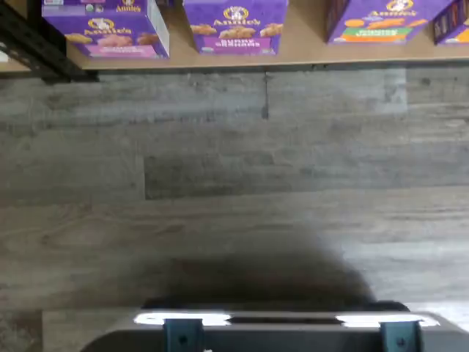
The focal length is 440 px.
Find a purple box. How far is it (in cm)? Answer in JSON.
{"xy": [106, 28], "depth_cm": 62.3}
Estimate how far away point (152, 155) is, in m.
0.840
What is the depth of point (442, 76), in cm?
84.5
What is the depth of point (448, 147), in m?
0.835
